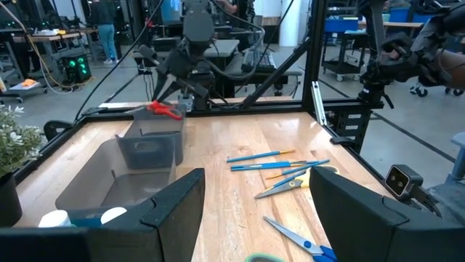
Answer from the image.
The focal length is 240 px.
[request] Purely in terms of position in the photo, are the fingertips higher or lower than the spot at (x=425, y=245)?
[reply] higher
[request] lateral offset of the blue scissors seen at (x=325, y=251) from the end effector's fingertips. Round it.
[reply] 11 centimetres to the right
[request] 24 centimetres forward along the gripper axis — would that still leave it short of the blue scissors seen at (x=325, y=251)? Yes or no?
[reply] no
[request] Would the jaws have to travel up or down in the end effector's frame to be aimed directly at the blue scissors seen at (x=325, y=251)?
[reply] down
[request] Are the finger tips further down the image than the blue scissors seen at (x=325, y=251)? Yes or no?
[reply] no
